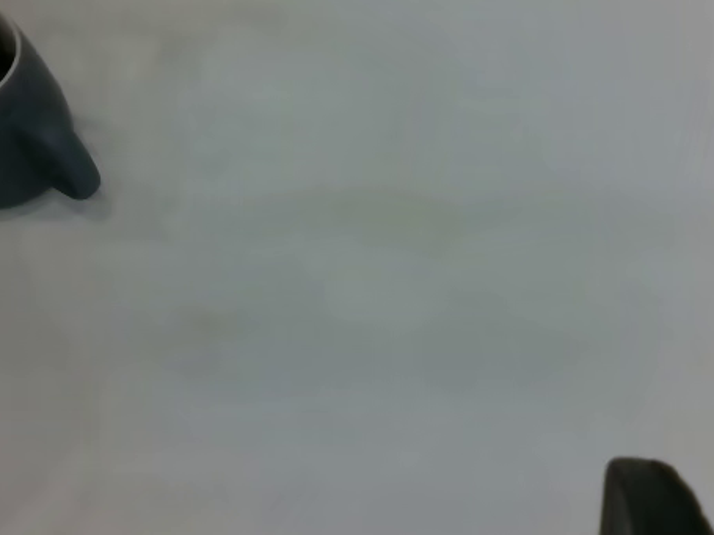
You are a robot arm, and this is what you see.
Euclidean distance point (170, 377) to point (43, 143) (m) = 0.143
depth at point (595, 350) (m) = 0.518
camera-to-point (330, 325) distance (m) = 0.521
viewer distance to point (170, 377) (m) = 0.505
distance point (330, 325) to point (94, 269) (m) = 0.136
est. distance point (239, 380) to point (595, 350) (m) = 0.192
